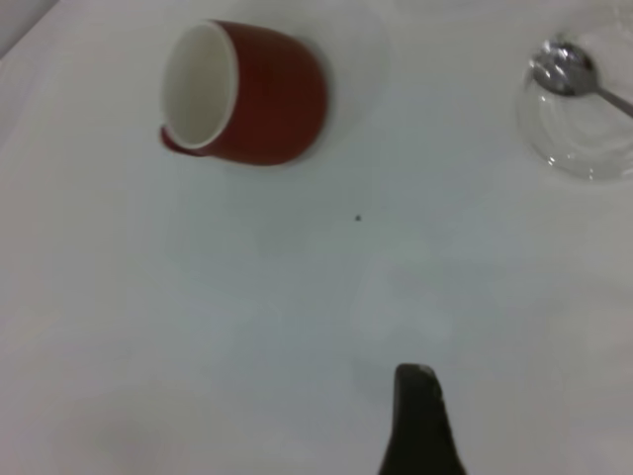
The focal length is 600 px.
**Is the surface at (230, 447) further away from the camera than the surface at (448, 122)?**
Yes

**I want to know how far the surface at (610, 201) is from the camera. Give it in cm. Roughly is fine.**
Around 31 cm

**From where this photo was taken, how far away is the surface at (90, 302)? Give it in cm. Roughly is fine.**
Around 64 cm

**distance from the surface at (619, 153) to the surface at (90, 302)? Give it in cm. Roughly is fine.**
Around 53 cm

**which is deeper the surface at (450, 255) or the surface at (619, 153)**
The surface at (450, 255)

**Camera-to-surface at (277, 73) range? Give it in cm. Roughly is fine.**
Around 38 cm

